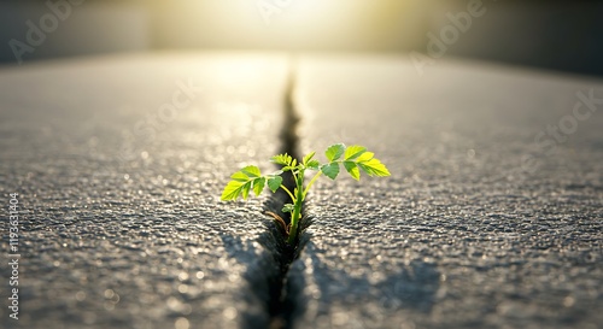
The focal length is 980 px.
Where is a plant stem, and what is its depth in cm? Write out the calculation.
Location: (297, 209)
Edge pixels: (291, 245), (302, 170)
Apparent span = sqrt((302 - 291)^2 + (245 - 170)^2) = 76 px
Real span ≈ 3.9 cm
Distance from the camera = focal length * real span / apparent span = 980 * 3.9 / 76 = 50.3 cm
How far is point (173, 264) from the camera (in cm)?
44.3
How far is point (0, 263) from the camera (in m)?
0.448
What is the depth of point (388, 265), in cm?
44.3
